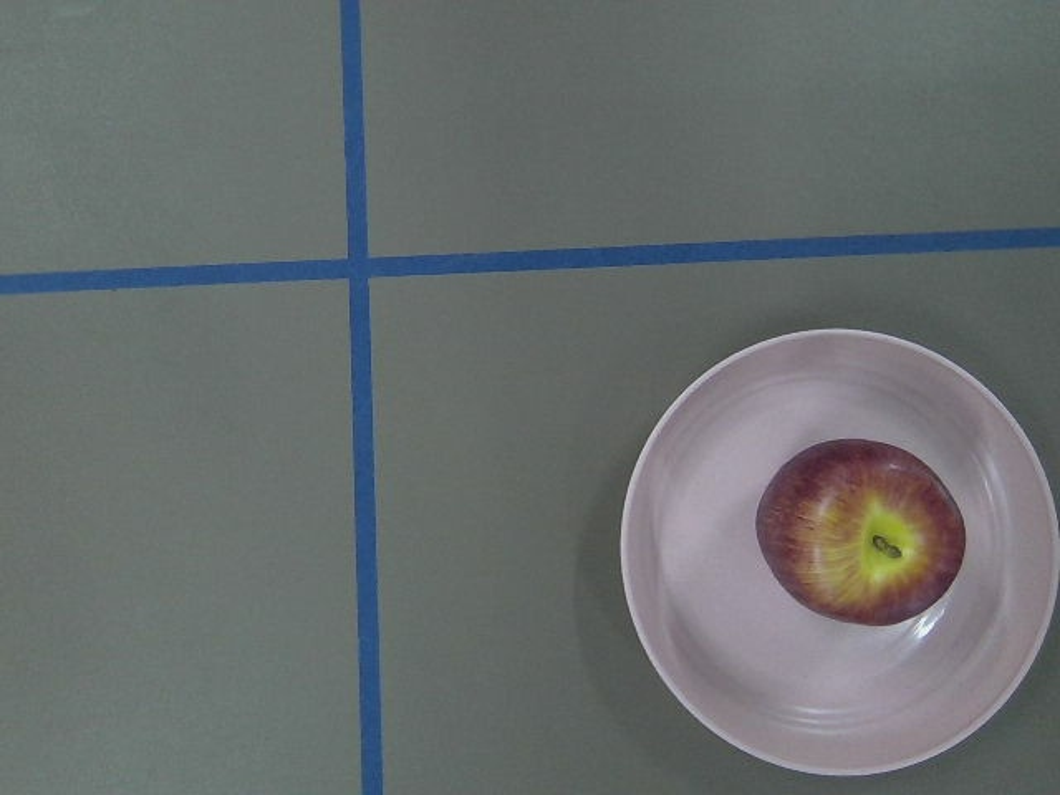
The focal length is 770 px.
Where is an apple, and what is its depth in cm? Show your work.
Position in the image: (860, 532)
Endpoints: (795, 598), (926, 467)
Span in pixels = √((926 - 795)² + (598 - 467)²) = 185 px
True span ≈ 7.5 cm
Depth = focal length × true span / span in pixels = 770 × 7.5 / 185 = 31.2 cm
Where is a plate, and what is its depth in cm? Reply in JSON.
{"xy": [696, 497], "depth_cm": 37.3}
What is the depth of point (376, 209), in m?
0.390
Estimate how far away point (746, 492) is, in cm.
37.4
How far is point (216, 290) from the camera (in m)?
0.388
